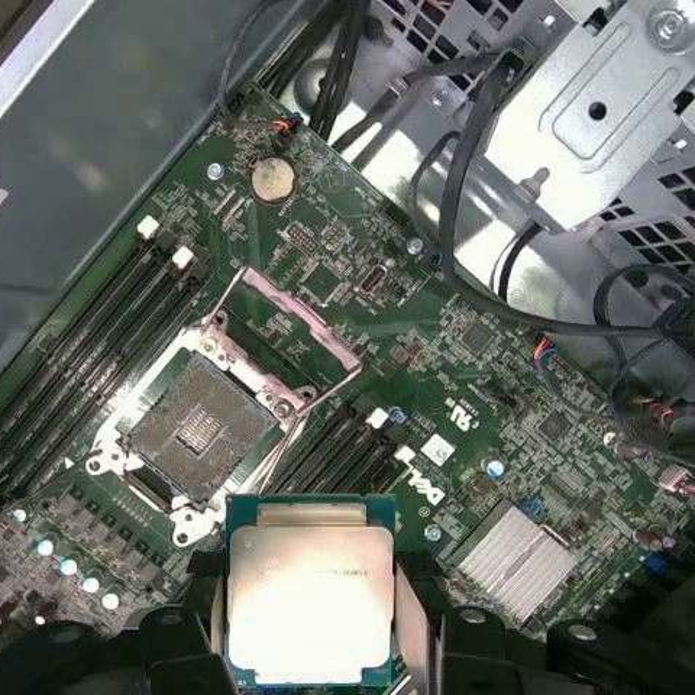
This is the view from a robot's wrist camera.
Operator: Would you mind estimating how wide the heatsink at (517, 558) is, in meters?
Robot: 0.044 m
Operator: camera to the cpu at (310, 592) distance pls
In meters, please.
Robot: 0.144 m
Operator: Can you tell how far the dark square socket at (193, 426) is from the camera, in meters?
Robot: 0.279 m
